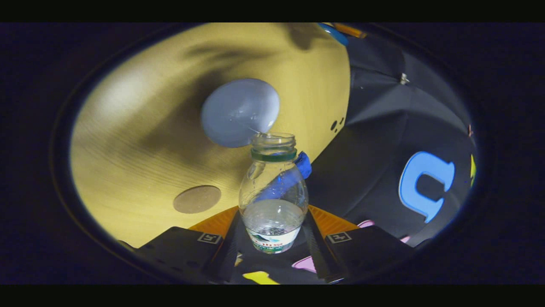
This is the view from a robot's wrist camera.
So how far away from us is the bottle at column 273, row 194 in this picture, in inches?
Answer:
about 4.0 in
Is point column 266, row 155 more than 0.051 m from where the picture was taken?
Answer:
yes
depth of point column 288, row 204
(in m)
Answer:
about 0.103 m
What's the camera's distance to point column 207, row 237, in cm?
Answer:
about 6.8 cm
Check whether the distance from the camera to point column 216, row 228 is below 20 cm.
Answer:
yes
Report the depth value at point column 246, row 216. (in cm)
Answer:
about 10.7 cm
